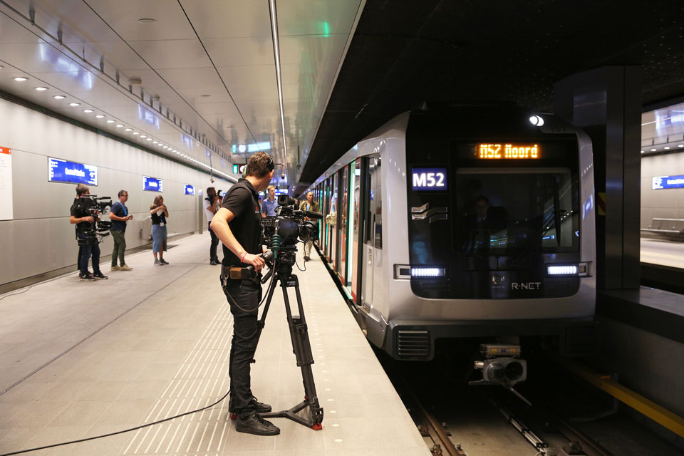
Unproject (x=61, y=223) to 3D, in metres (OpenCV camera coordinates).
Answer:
(-6.09, -0.10, 10.91)

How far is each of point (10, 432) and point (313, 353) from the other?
259 cm

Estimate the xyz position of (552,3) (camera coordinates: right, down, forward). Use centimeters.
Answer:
(198, -212, 473)

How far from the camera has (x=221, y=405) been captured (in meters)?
3.74

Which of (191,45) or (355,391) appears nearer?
(355,391)

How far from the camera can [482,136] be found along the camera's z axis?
4.70 meters

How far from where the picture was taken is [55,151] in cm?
1084

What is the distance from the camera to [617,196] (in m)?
5.93

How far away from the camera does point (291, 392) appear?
3982 millimetres

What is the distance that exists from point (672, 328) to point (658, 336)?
252 mm

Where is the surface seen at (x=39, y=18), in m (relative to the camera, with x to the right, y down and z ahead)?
(-3.49, -2.42, 5.79)

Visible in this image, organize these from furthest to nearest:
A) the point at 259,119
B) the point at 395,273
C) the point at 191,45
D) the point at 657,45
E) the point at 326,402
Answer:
the point at 259,119
the point at 191,45
the point at 657,45
the point at 395,273
the point at 326,402

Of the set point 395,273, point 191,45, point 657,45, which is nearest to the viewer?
point 395,273

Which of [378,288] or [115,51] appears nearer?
[378,288]

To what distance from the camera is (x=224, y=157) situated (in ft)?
74.1

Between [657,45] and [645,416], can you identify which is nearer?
[645,416]

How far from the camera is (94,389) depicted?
161 inches

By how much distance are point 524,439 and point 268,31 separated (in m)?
5.61

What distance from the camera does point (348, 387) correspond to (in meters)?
4.09

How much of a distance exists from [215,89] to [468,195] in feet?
22.0

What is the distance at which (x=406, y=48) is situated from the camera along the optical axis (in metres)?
6.41

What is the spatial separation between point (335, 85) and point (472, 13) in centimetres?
365

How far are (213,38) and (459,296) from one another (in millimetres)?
4792
